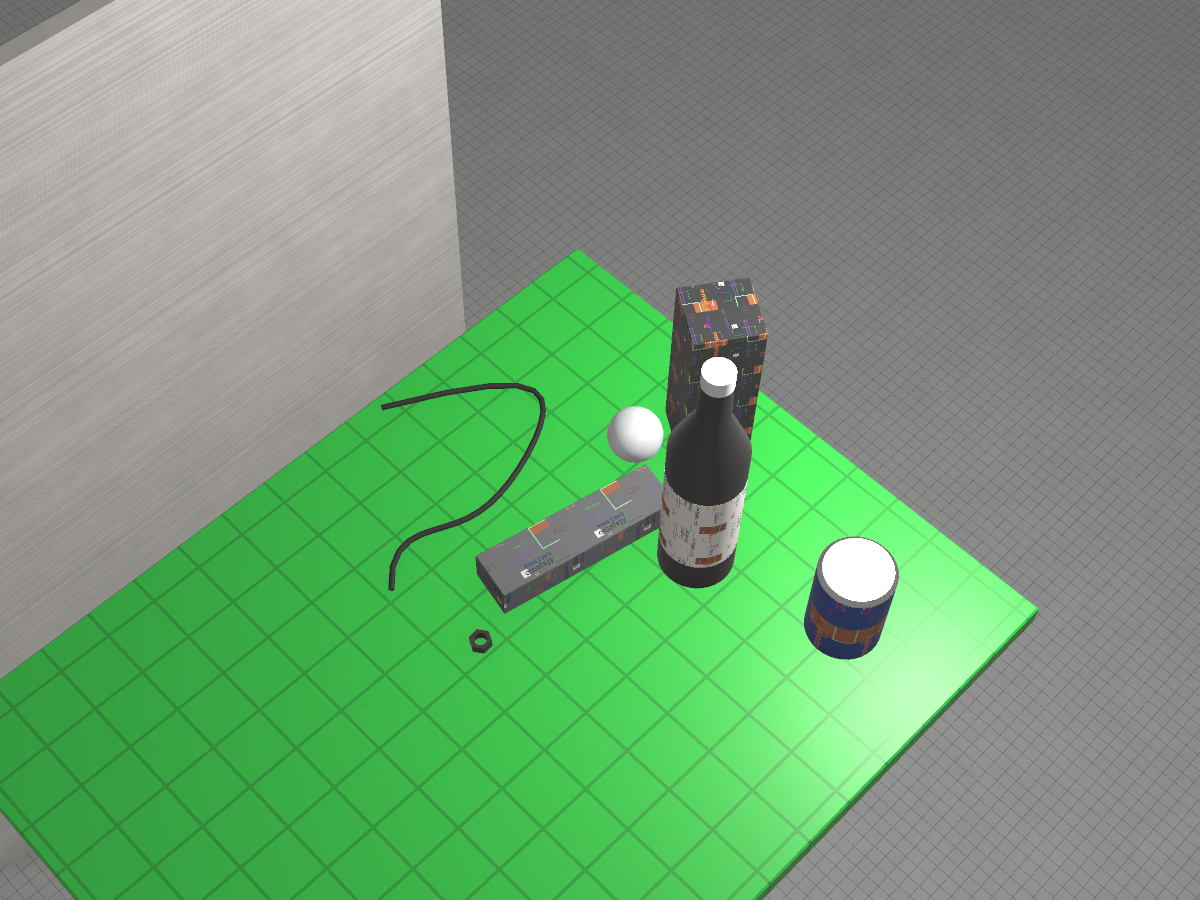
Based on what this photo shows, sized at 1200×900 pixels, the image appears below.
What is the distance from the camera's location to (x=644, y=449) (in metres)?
1.693

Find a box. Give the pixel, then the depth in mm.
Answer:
[571,539], 1637 mm

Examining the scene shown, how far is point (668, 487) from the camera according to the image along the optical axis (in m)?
1.542

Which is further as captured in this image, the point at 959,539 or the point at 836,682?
the point at 959,539

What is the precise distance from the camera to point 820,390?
107.21 inches

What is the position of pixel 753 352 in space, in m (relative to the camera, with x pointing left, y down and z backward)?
(-0.143, -0.091, -1.592)

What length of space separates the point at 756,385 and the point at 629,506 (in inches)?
6.68

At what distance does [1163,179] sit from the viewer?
9.817 feet

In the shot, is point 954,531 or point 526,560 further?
point 954,531

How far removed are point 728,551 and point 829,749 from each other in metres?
0.206

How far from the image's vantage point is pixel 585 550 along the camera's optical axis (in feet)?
5.350

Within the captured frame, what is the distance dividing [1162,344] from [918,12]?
2.768ft

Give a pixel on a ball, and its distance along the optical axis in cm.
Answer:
(635, 434), 168.8 cm

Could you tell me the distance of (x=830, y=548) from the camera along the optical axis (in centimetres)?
155.1

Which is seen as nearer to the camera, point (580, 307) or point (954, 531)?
point (580, 307)

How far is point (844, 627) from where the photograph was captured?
1556 millimetres

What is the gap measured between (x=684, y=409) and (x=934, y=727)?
3.088 ft

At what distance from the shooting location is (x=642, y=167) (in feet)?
9.792

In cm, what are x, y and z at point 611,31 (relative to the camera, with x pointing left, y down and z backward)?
(-2.1, -77.8, -317.4)
